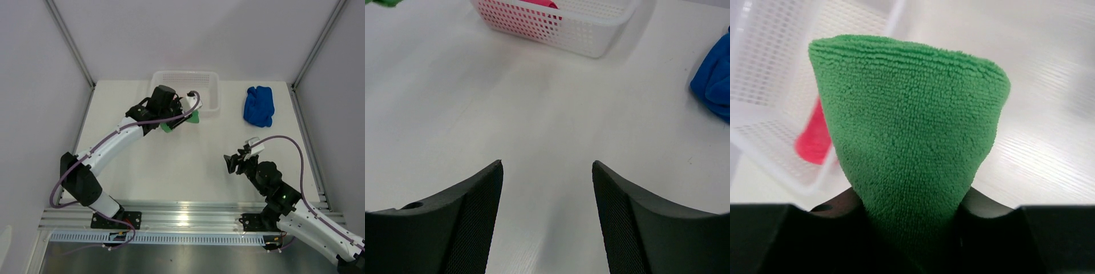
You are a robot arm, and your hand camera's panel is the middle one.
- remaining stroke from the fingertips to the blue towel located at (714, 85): 190 mm
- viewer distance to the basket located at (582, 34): 388 mm
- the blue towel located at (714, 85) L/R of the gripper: right
